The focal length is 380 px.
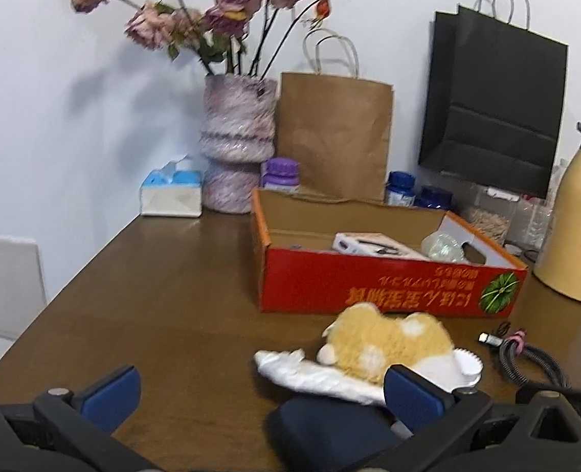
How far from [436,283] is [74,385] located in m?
0.36

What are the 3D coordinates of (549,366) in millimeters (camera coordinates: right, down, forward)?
(283, 131, 326)

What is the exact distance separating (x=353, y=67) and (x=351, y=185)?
0.776ft

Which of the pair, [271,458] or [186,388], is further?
[186,388]

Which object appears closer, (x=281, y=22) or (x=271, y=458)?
(x=271, y=458)

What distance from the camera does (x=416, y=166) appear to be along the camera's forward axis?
29.61 inches

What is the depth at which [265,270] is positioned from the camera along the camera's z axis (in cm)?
35.8

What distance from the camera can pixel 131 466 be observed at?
0.184ft

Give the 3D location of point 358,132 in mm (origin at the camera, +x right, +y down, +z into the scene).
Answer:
(121, -184, 654)

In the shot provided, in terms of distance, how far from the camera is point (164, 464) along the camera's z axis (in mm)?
193

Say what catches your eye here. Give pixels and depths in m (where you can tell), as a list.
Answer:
- brown table (174, 312): 0.356 m
- dark navy cup (330, 432): 0.205 m
- flower vase (238, 138): 0.606 m
- coiled cable (521, 353)
- red cardboard box (383, 286): 0.380 m

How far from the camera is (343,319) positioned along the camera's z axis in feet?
0.95

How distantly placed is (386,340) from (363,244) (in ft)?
0.80

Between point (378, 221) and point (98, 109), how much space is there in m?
0.60

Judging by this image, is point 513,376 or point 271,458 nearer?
point 271,458

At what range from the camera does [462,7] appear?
21.70 inches

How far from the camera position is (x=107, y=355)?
279 mm

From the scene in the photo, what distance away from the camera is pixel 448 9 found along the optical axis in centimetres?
63.2
